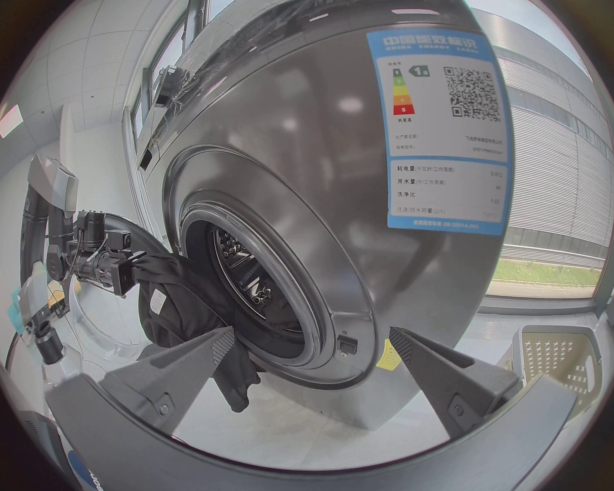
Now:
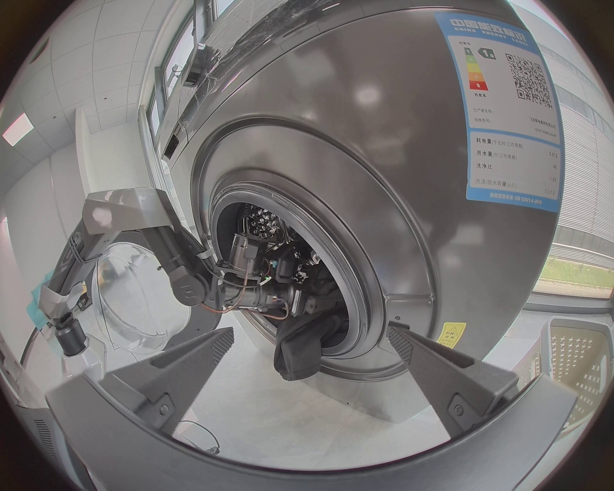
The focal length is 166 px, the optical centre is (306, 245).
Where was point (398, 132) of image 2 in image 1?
[325, 164]
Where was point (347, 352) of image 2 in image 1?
[308, 363]
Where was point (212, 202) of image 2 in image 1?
[180, 217]
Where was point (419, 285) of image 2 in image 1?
[358, 304]
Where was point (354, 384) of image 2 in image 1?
[323, 394]
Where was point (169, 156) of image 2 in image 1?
[144, 168]
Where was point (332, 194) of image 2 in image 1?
[275, 220]
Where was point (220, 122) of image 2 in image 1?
[184, 145]
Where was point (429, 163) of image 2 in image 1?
[355, 193]
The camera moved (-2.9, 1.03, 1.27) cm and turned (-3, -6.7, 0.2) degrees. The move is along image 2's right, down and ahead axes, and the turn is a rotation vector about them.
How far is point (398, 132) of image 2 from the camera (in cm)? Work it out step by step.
Same point in image 1: (325, 164)
Lens distortion: too large to triangulate
Estimated depth ≈ 7.3 cm
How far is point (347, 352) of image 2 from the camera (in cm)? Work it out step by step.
Same point in image 1: (308, 363)
Lens distortion: too large to triangulate
Estimated depth ≈ 22.0 cm
